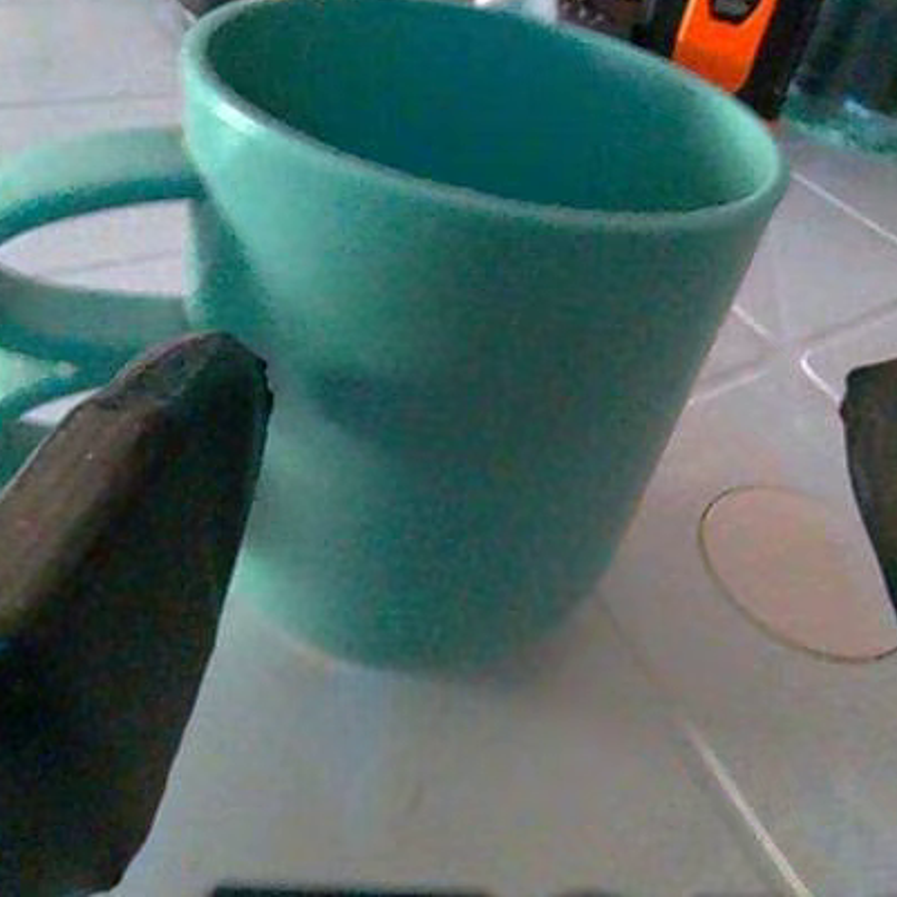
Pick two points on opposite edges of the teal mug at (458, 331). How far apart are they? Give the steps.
True span ≈ 8.7 cm
Endpoints: (71, 139), (668, 435)
Span in pixels = √((668 − 71)² + (435 − 139)²) = 666 px
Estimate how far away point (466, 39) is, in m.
0.156
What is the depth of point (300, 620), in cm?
14.0
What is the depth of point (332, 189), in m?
0.094
